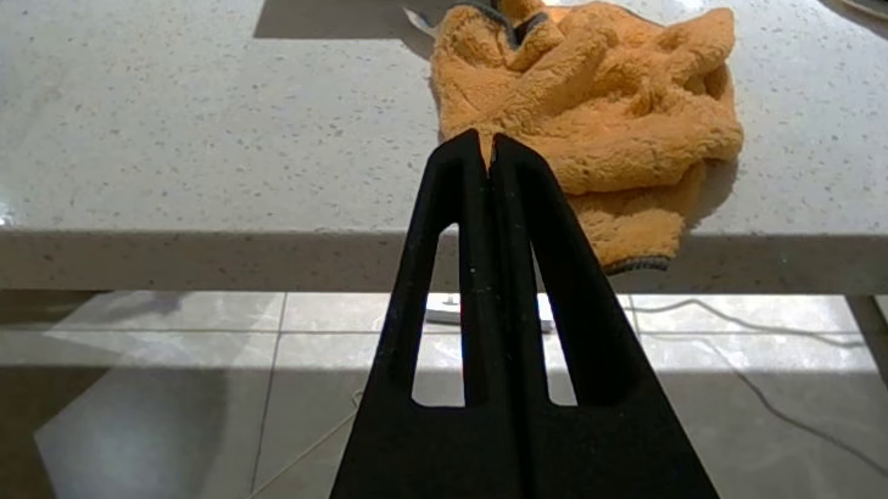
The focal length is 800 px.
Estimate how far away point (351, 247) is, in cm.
33.6
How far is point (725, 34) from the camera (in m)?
0.39
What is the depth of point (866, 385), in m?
1.29
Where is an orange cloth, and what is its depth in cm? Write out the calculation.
Position in the image: (597, 84)
Opposite edges: (440, 107), (738, 150)
Size in pixels = sqrt((738 - 440)**2 + (150 - 107)**2) = 301 px
Actual size ~ 13.4 cm
Distance from the camera = focal length * actual size / size in pixels = 800 * 13.4 / 301 = 35.6 cm
